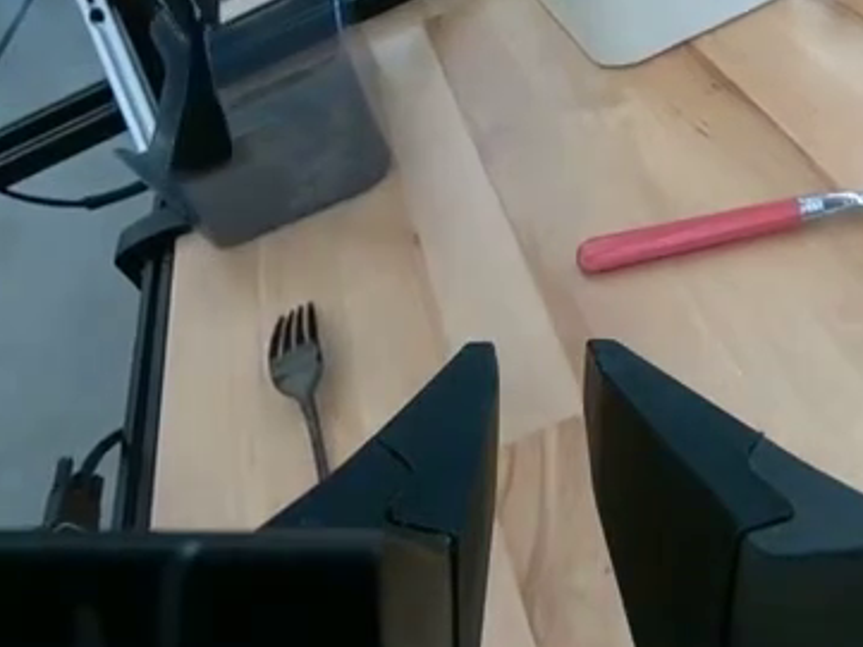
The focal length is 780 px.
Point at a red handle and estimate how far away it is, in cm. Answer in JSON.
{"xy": [632, 247], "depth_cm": 34.2}
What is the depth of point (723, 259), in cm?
33.1
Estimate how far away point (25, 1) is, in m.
3.919
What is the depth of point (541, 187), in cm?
40.6
